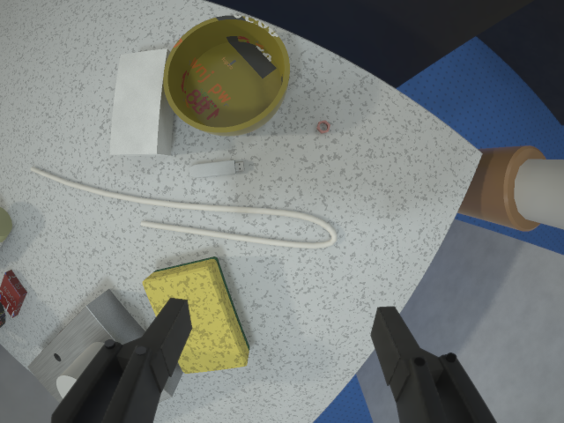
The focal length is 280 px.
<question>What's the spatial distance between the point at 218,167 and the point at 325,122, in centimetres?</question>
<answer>9</answer>
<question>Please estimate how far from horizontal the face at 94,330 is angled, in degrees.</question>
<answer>0</answer>
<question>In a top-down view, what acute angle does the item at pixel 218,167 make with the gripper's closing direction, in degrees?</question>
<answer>6</answer>
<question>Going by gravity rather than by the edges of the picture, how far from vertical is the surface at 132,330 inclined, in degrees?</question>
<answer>0</answer>
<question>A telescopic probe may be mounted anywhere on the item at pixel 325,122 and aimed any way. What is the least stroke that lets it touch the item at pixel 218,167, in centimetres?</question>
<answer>6</answer>
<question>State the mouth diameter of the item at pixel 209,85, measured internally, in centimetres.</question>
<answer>8</answer>
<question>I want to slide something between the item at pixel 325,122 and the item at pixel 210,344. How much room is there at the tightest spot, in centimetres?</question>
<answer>14</answer>
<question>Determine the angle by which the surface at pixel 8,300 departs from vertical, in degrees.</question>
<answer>90</answer>
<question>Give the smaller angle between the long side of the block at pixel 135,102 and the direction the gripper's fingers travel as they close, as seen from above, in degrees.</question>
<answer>89</answer>
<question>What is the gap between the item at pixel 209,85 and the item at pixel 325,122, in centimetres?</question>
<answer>3</answer>
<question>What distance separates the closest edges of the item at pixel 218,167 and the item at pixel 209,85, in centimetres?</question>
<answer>2</answer>
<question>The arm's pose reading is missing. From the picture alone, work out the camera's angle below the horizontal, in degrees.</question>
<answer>82</answer>
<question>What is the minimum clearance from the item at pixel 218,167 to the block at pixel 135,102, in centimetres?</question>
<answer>2</answer>
